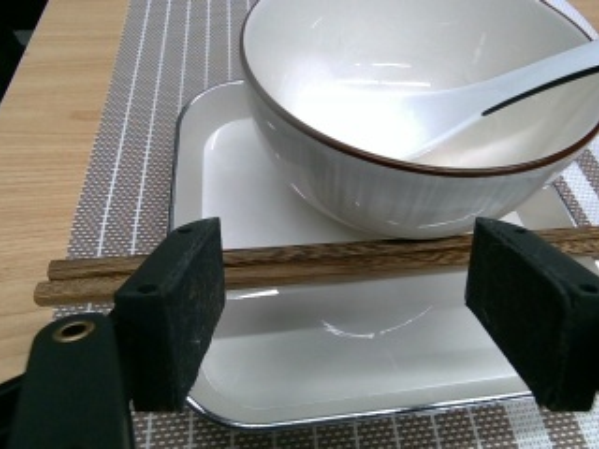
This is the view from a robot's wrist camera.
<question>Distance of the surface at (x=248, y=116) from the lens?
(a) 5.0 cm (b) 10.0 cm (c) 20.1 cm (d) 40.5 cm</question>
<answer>c</answer>
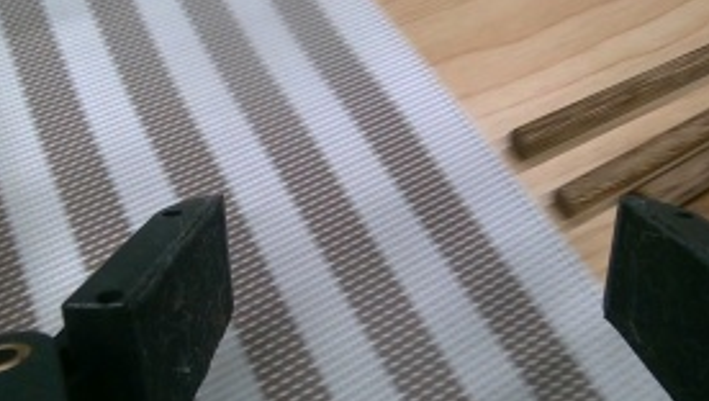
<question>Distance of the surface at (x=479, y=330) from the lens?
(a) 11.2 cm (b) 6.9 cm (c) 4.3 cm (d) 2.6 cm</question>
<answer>a</answer>
